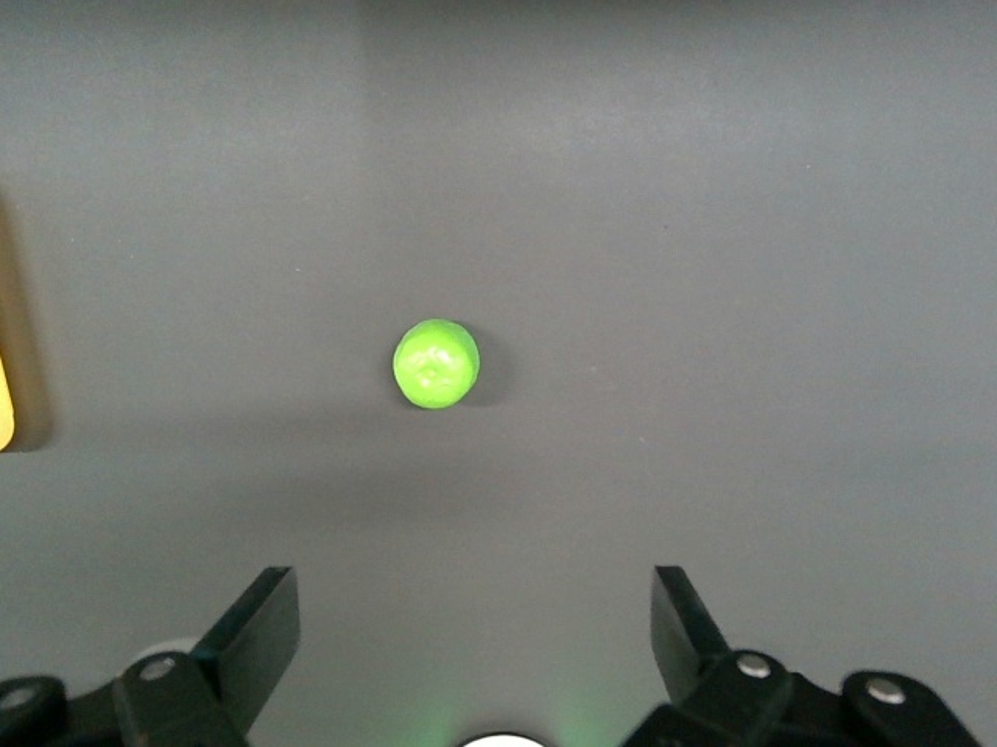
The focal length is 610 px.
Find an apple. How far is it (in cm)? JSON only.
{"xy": [436, 364], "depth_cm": 51.0}
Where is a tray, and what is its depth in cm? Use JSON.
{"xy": [5, 408], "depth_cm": 56.3}
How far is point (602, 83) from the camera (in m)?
0.52
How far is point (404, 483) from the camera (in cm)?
60.8
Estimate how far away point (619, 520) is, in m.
0.62
